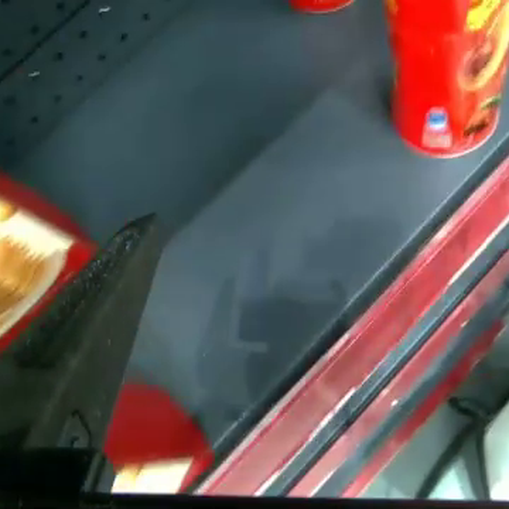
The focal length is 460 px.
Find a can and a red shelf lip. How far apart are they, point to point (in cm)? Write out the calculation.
Can: at (451, 62), depth ≈ 21.5 cm
Red shelf lip: at (275, 440), depth ≈ 27.1 cm
Gap in the image plane ≈ 21.5 cm
Depth gap = 27.1 - 21.5 = 5.6 cm
Distance = √(gap in the image plane² + depth gap²) = √(21.5² + 5.6²) = 22.2 cm
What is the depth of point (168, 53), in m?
0.370
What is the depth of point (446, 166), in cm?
29.3
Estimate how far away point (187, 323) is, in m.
0.289
